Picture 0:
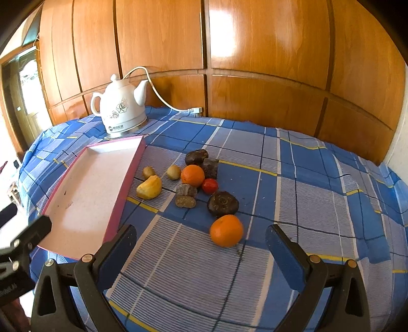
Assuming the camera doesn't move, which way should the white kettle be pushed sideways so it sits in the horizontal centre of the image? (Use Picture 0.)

right

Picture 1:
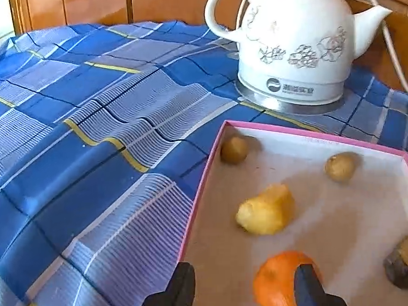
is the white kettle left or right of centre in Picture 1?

right

